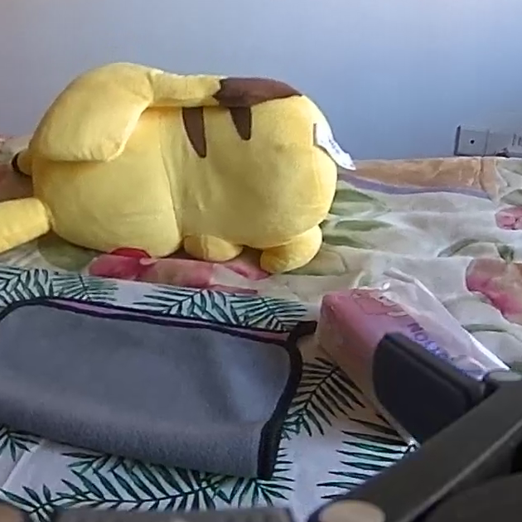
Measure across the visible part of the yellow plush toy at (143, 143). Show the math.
Real size ≈ 21.5 cm
Edges: (139, 248), (146, 68)
Size in pixels = √((146 - 139)² + (248 - 68)²) = 180 px
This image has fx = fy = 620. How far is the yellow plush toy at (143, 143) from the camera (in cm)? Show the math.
Distance from the camera = focal length · real size / size in pixels = 620 · 21.5 / 180 = 74.1 cm
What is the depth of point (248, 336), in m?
0.55
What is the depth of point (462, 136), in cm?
156.9
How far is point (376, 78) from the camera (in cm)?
158.2
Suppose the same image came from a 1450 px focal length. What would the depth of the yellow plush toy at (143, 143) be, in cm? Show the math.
Distance from the camera = focal length · real size / size in pixels = 1450 · 21.5 / 180 = 173.2 cm
